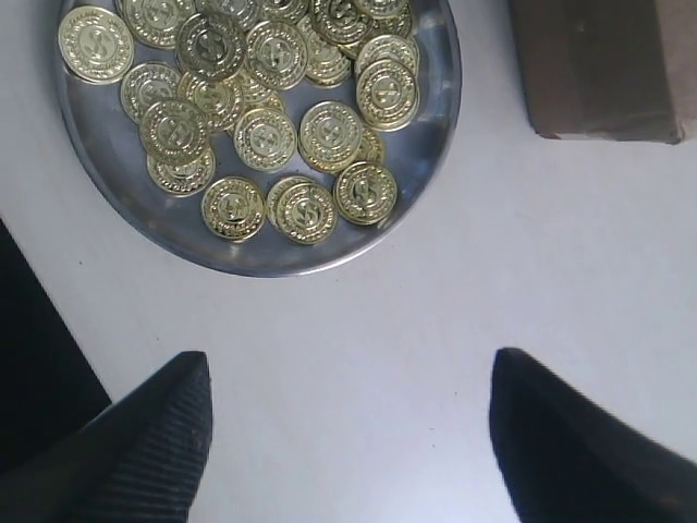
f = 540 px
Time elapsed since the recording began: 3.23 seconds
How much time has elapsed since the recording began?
3.23 seconds

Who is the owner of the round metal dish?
The photo does not show who owns the round metal dish, so this cannot be determined.

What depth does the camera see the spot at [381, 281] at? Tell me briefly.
About 32 centimeters from the camera.

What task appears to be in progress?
Possibly picking up or placing coins.

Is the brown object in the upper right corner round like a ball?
No, the brown object in the upper right corner is box-shaped with straight edges.

